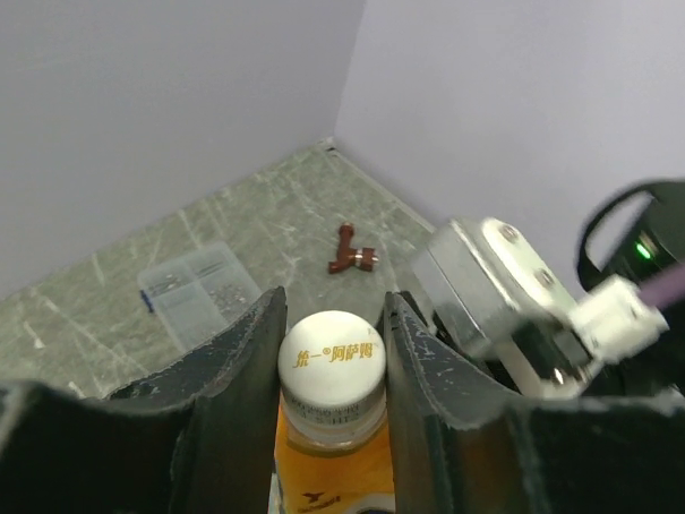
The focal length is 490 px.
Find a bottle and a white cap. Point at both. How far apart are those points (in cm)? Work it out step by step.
Bottle: at (334, 463), depth ≈ 13.5 cm
White cap: at (331, 361), depth ≈ 12.1 cm
Gap in the image plane ≈ 3.2 cm
Depth gap = 13.5 - 12.1 = 1.4 cm
Straight-line distance = √(gap in the image plane² + depth gap²) = √(3.2² + 1.4²) = 3.5 cm
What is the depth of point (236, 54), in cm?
69.3
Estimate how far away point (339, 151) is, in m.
1.04
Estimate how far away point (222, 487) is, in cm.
7.7
